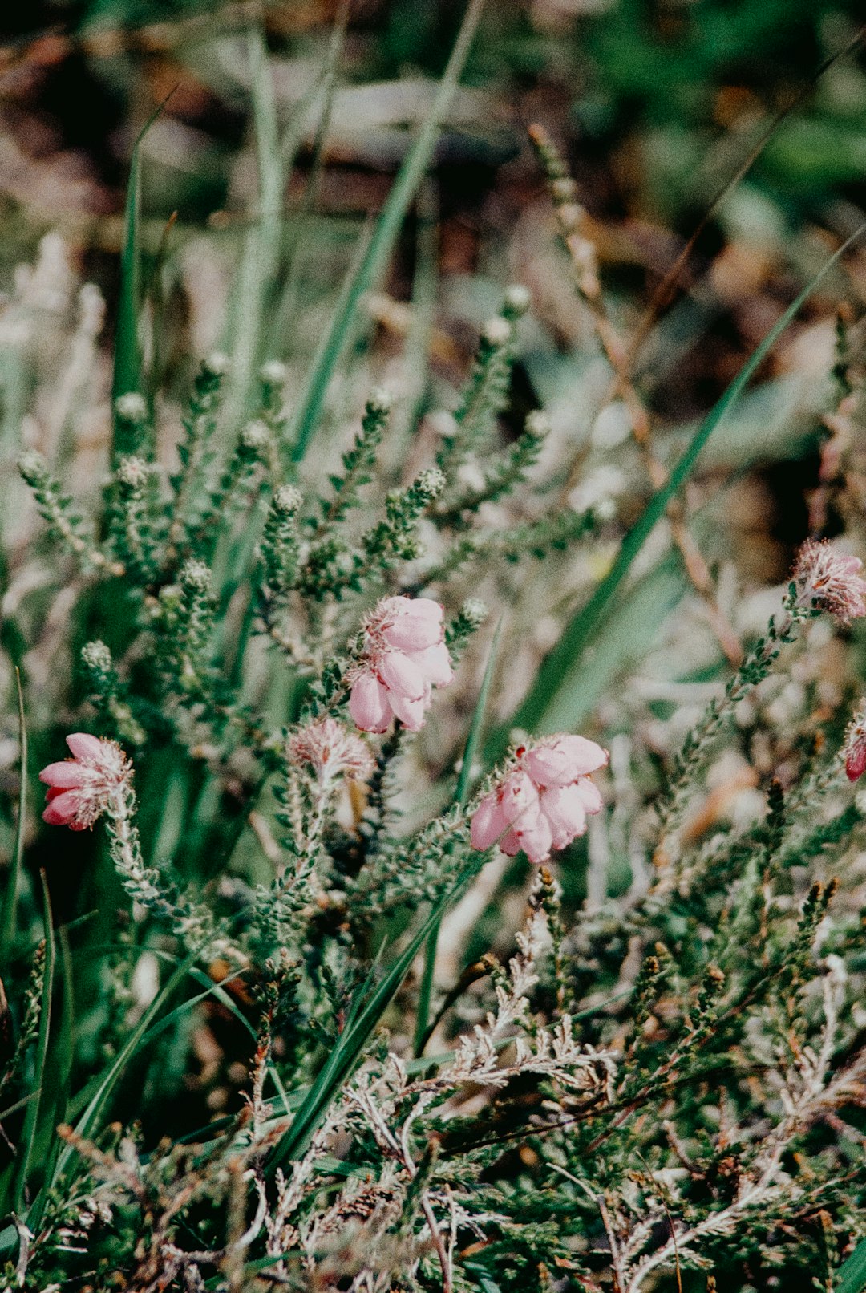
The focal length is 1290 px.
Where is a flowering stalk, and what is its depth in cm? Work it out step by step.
Location: (114, 802)
Edge pixels: (67, 737), (194, 942)
Size in pixels = √((194 - 67)² + (942 - 737)²) = 241 px
True size ≈ 3.1 cm
Depth = focal length · true size / size in pixels = 1290 · 3.1 / 241 = 16.6 cm
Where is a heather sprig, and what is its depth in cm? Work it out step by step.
Location: (63, 515)
Edge pixels: (21, 455), (109, 573)
Size in pixels = √((109 - 21)² + (573 - 455)²) = 147 px
True size ≈ 2.2 cm
Depth = focal length · true size / size in pixels = 1290 · 2.2 / 147 = 19.3 cm
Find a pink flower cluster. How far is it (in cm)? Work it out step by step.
Location: (399, 663)
Edge pixels: (378, 731), (420, 597)
Size in pixels = √((420 - 378)² + (731 - 597)²) = 140 px
True size ≈ 1.8 cm
Depth = focal length · true size / size in pixels = 1290 · 1.8 / 140 = 16.6 cm
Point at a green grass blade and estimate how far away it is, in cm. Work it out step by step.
Location: (458, 798)
Edge pixels: (415, 1050), (500, 619)
Size in pixels = √((500 - 415)² + (1050 - 619)²) = 439 px
True size ≈ 6.4 cm
Depth = focal length · true size / size in pixels = 1290 · 6.4 / 439 = 18.8 cm
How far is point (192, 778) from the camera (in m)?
0.22
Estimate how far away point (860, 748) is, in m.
0.18
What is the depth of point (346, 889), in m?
0.20
